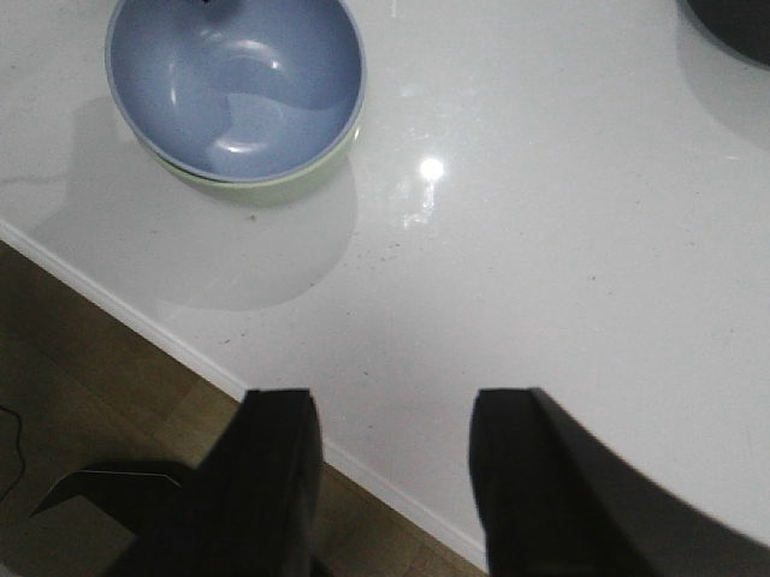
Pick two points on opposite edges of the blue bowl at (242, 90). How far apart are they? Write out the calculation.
Real size ≈ 13.1 cm
Edges: (112, 92), (362, 92)
Apparent size = 362 - 112 = 250 px
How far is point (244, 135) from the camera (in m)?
0.38
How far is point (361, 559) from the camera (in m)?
0.96
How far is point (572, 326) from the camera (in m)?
0.34
